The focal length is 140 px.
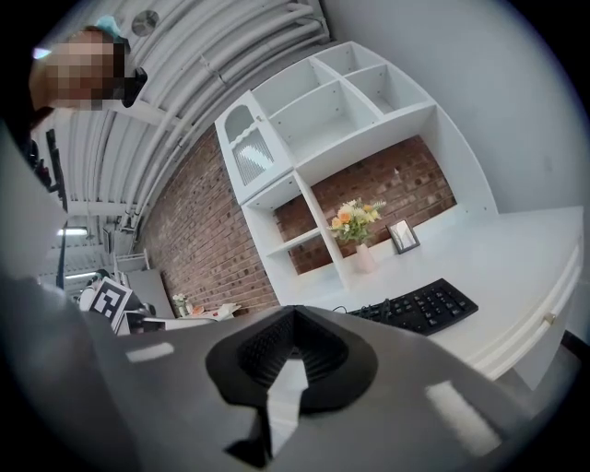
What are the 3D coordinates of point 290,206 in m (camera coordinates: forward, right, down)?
(0.833, -0.037, -0.178)

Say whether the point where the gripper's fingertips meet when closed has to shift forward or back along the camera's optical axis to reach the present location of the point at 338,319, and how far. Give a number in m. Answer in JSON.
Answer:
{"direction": "back", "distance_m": 0.028}

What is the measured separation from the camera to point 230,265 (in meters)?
1.040

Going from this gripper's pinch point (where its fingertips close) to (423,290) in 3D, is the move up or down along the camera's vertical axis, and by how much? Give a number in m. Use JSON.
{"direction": "down", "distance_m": 0.053}

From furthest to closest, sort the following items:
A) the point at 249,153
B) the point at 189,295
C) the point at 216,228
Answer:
the point at 189,295, the point at 216,228, the point at 249,153

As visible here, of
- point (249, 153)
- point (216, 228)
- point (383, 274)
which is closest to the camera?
point (383, 274)

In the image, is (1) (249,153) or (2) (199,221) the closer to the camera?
(1) (249,153)

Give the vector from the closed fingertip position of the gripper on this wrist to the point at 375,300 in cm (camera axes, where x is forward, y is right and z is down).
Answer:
(22.0, 21.7, 12.0)

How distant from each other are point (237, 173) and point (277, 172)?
219 millimetres

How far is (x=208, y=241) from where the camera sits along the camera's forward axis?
44.44 inches

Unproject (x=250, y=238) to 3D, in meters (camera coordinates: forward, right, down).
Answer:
(0.961, -0.331, 0.014)

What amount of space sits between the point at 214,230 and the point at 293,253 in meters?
0.749

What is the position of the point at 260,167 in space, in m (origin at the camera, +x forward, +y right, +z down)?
(0.543, -0.154, -0.290)

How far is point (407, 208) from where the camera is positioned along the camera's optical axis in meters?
0.623

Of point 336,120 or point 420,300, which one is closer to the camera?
point 420,300

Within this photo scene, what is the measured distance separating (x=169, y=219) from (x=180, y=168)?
0.667 m

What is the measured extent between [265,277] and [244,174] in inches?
25.91

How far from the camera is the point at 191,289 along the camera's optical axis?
50.29 inches

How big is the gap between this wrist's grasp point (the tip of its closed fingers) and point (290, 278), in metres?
0.586

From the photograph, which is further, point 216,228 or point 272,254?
point 216,228

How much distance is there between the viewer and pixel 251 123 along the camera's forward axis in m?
0.560

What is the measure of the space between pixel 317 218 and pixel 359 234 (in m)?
0.158

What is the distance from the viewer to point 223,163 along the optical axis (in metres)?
1.045

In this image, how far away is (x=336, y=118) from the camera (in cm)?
65.3

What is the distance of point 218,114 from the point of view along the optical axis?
41.25 inches

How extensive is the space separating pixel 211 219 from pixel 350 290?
1.189 meters

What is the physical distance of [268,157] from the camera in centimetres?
52.6
